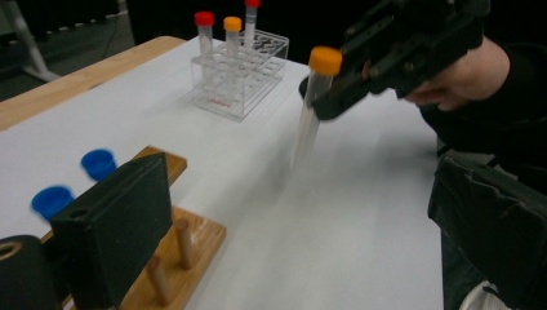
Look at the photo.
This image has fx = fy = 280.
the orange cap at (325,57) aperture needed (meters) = 0.02
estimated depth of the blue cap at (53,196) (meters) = 0.13
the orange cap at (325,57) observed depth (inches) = 7
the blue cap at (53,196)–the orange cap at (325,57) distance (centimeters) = 17
